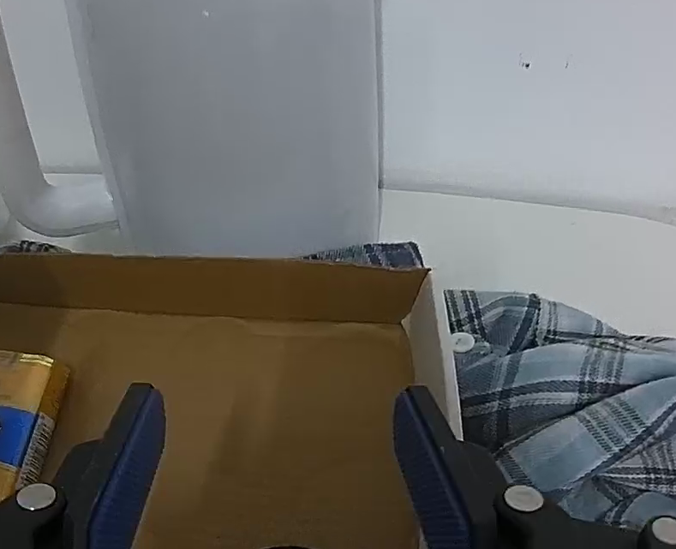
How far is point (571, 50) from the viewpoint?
0.913 ft

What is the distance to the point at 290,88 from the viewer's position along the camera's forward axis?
7.84 inches

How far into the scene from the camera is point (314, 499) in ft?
0.605

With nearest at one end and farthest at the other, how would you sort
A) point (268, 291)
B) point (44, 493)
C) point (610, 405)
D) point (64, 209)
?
point (44, 493) → point (610, 405) → point (268, 291) → point (64, 209)

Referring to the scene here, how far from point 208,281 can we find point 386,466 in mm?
104

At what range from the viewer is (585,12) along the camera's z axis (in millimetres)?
259

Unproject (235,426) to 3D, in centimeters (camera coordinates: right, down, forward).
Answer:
(-4.0, 6.1, 20.1)

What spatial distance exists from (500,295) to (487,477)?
170 millimetres

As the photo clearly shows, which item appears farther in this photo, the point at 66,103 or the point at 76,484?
the point at 66,103

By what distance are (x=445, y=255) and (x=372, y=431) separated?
14.1 cm

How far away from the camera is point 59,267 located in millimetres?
211

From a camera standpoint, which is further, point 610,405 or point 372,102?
point 372,102

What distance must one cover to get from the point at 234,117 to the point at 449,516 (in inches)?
6.70

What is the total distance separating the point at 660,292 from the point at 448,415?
21.1cm

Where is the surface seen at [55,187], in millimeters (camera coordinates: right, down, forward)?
(-144, -44, 239)

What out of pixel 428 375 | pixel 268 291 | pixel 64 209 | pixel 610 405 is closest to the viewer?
pixel 610 405

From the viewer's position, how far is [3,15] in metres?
0.289

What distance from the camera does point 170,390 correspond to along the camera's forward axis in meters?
0.209

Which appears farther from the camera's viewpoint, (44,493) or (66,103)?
(66,103)

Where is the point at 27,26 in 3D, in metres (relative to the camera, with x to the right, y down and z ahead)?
(-0.216, -0.178, 0.295)

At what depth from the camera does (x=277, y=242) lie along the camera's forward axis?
242 mm

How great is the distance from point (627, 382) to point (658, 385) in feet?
0.055

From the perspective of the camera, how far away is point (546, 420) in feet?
0.577
